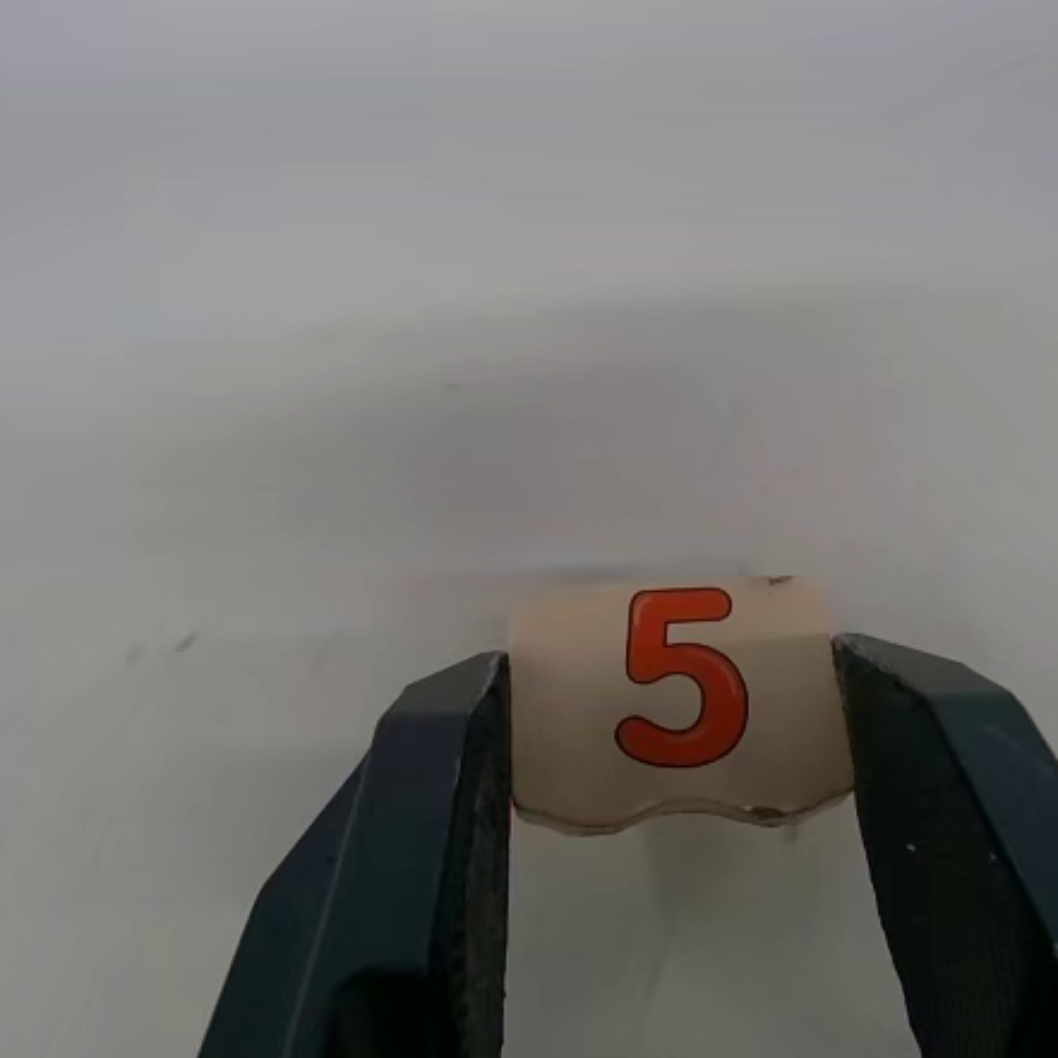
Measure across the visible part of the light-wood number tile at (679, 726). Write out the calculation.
Actual size ≈ 2.5 cm
Opposite edges: (671, 586), (684, 811)
Apparent size = √((684 - 671)² + (811 - 586)²) = 225 px
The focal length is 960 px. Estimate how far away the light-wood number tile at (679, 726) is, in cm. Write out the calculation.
Depth = focal length · actual size / apparent size = 960 · 2.5 / 225 = 10.7 cm
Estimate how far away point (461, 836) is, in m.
0.07
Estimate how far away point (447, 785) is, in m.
0.07
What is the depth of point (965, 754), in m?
0.07
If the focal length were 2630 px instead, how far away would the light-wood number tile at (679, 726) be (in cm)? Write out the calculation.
Depth = focal length · actual size / apparent size = 2630 · 2.5 / 225 = 29.2 cm
